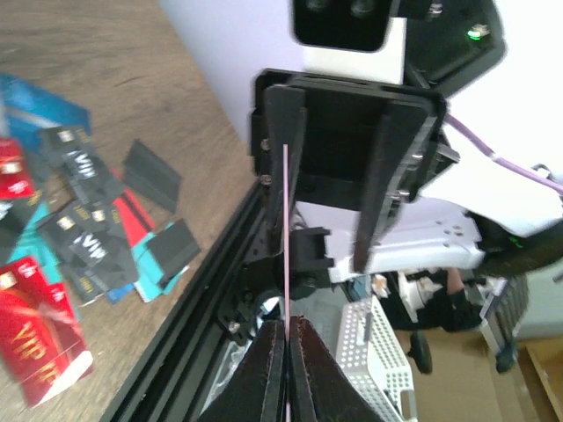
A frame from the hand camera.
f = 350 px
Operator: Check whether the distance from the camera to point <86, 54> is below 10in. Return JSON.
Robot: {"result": false}
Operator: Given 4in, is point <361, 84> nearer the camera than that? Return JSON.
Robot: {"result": false}
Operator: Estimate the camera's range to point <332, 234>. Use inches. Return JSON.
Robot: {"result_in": 19}
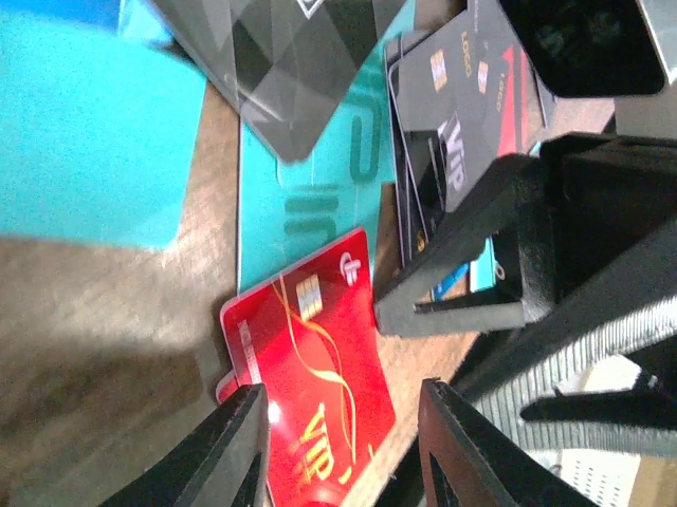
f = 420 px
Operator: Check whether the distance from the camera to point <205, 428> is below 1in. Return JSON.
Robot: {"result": false}
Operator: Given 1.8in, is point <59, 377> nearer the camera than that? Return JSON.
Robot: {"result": false}
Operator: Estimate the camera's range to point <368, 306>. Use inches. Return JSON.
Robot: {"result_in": 5}
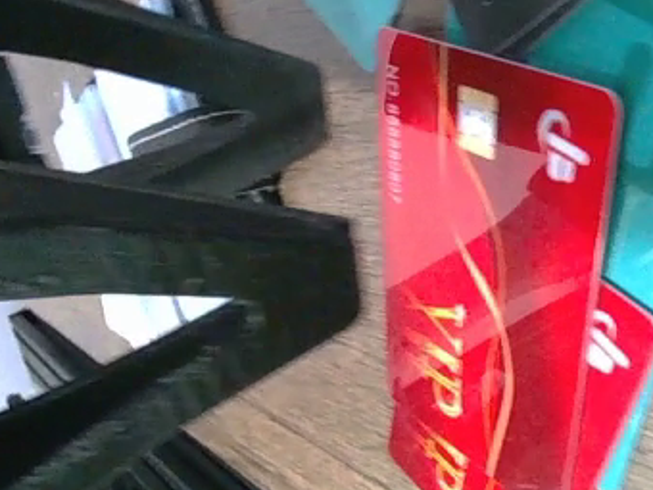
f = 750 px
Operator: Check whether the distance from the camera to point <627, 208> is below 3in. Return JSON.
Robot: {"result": false}
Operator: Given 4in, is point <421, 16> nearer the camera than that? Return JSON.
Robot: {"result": false}
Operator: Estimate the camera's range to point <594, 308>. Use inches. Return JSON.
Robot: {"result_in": 4}
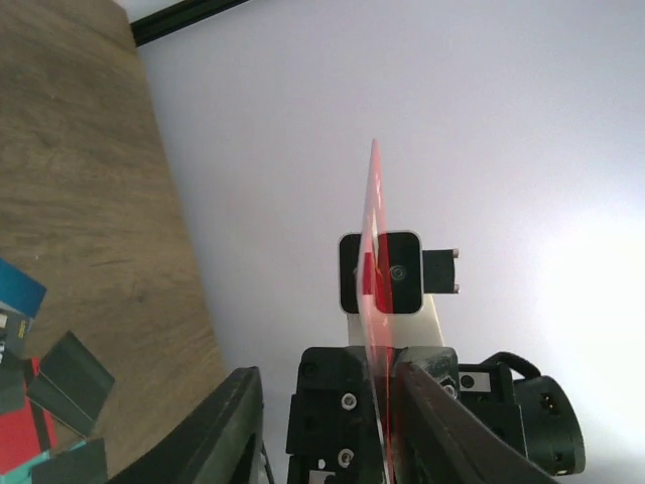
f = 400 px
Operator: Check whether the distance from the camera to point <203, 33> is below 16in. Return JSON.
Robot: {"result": false}
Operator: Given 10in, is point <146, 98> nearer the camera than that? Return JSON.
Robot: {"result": false}
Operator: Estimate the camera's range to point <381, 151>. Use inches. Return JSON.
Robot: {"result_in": 27}
